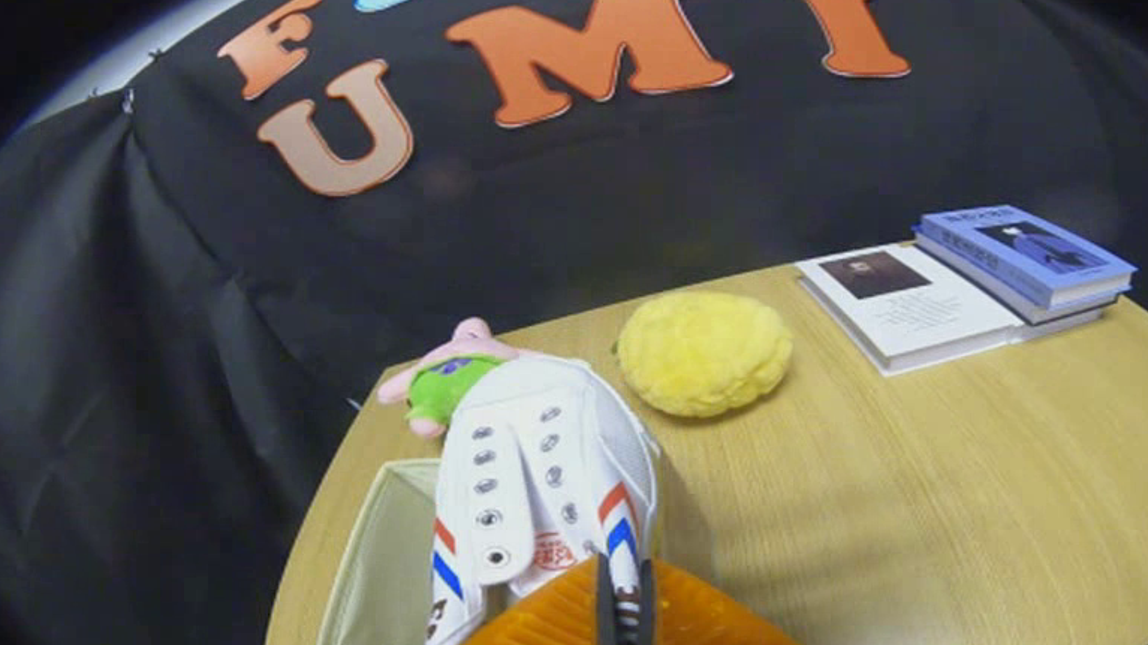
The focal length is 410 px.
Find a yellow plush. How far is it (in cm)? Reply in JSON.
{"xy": [705, 346], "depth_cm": 31.7}
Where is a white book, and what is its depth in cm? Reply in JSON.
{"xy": [910, 309], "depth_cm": 34.7}
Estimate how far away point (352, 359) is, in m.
0.636
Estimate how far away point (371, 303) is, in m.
0.595
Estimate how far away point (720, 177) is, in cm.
51.8
